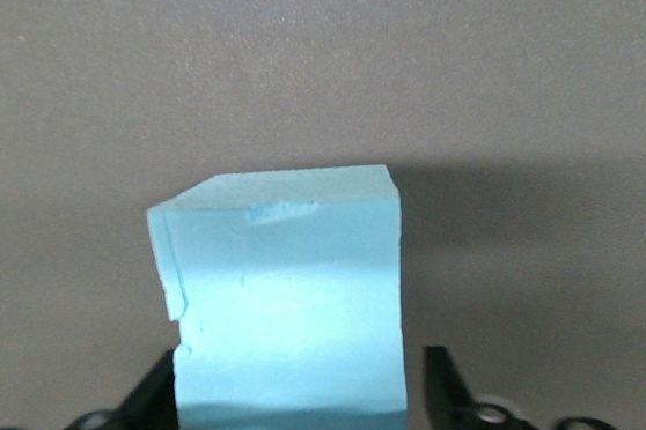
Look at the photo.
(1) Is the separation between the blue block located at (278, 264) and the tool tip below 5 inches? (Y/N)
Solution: Y
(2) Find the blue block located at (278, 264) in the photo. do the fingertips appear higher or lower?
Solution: lower
